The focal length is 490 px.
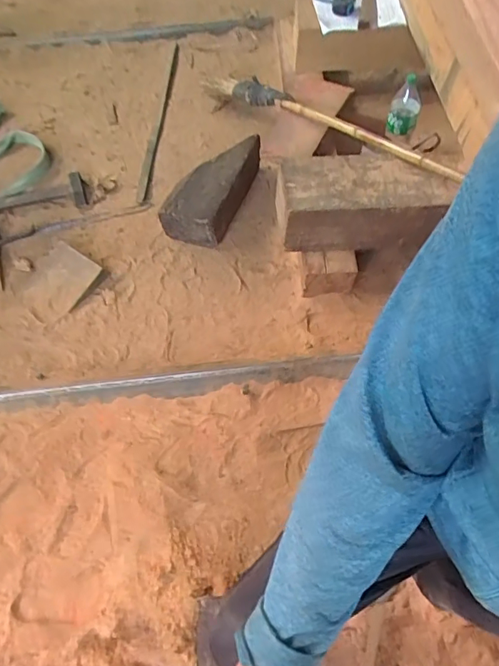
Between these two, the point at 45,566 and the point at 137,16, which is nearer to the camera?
the point at 45,566

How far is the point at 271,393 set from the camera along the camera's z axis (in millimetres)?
1325

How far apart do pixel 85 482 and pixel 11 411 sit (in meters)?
0.282

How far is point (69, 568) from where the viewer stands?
1174 mm

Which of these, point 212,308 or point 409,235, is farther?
point 212,308

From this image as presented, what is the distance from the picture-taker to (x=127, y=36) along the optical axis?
185.3cm

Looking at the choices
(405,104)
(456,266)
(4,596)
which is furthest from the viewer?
(405,104)

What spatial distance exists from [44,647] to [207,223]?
1.151m

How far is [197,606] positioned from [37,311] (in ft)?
3.017

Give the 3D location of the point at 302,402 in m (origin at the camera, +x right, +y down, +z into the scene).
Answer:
(0.143, 0.188, 1.317)

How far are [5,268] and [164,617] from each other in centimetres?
109.1

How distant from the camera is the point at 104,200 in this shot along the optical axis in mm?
1625

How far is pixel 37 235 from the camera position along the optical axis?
1553mm

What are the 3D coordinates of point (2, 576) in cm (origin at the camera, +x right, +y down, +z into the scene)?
(-59.7, 58.9, 117.3)

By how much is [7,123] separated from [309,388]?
4.675 ft

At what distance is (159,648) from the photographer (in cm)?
106.7

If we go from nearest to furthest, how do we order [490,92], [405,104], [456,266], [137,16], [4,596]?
[456,266] → [4,596] → [490,92] → [405,104] → [137,16]

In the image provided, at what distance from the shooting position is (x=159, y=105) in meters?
1.898

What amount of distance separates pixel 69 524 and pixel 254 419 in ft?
1.723

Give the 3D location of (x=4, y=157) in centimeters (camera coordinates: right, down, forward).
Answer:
(-84.5, -60.4, 167.1)

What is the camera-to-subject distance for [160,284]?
1.511 metres

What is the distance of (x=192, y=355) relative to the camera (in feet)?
4.534

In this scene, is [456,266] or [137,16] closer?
[456,266]
